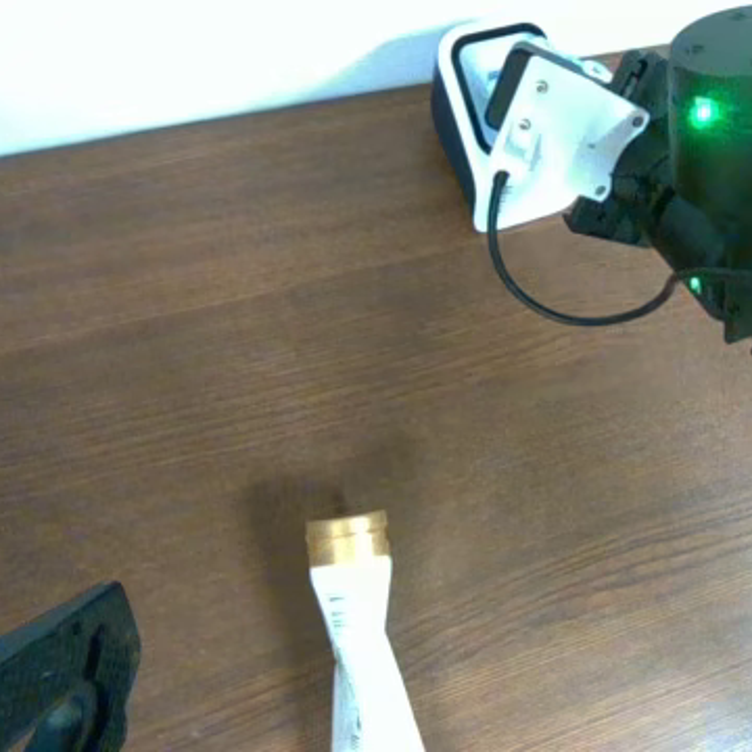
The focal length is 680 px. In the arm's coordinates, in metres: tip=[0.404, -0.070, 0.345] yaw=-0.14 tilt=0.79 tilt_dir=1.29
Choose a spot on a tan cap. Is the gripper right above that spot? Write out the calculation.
Tan cap: pixel (343, 539)
Going straight down, the gripper lands at: (392, 609)
Gap right in the picture ≈ -0.032 m
Gap up in the picture ≈ 0.038 m
Picture right, in the arm's axes = (cos(yaw), sin(yaw)) = (cos(-0.14), sin(-0.14)) = (0.990, -0.140)
Picture up, in the arm's axes = (-sin(yaw), cos(yaw)) = (0.140, 0.990)
Move = gap right × picture right + gap up × picture up = -0.032 × (0.990, -0.140) + 0.038 × (0.140, 0.990) = (-0.026, 0.042) m
New position = tip + move = (0.404, -0.070) + (-0.026, 0.042) = (0.378, -0.028) m
Length of the move = √((-0.026)² + 0.042²) = 0.049 m
Lined up (within 0.02 m)? 0.049 ≥ 0.02, so no
